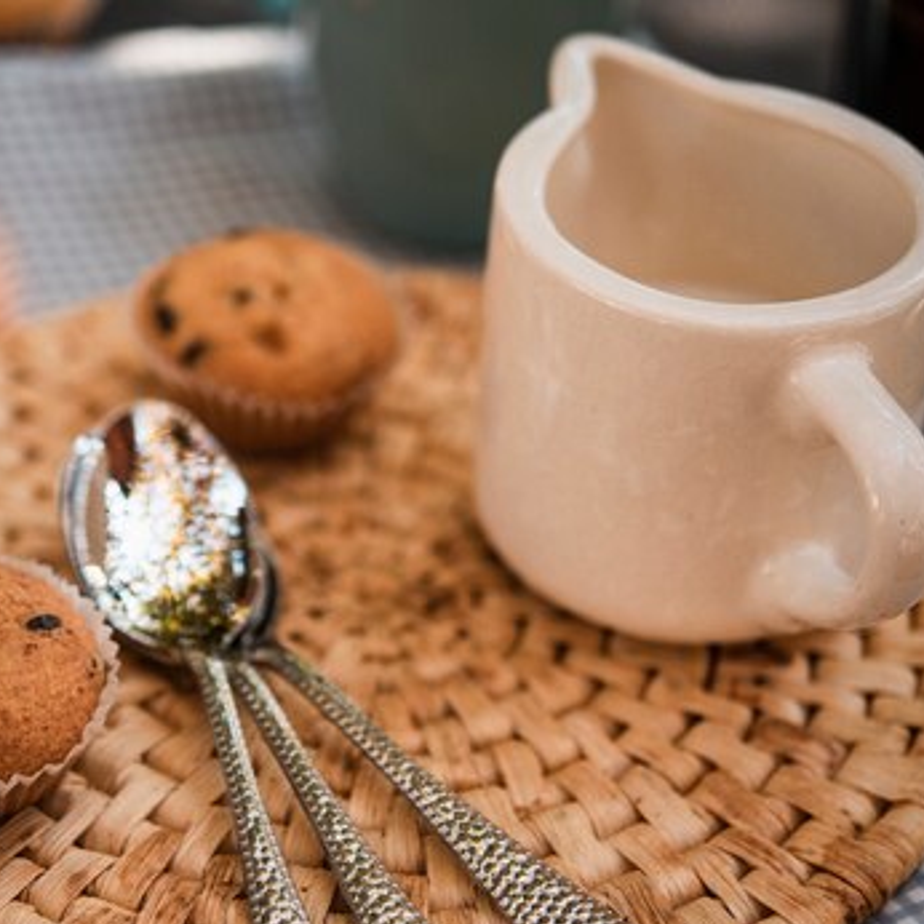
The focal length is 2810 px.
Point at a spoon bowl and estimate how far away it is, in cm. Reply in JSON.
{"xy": [164, 532], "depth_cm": 46.7}
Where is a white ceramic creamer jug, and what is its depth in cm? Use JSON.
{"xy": [711, 356], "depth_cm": 41.6}
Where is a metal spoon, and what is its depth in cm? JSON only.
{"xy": [463, 831], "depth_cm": 41.7}
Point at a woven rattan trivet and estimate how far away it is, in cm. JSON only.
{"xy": [431, 660], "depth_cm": 46.3}
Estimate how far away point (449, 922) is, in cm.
41.2
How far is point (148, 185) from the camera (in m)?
0.598
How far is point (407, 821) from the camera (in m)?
0.428
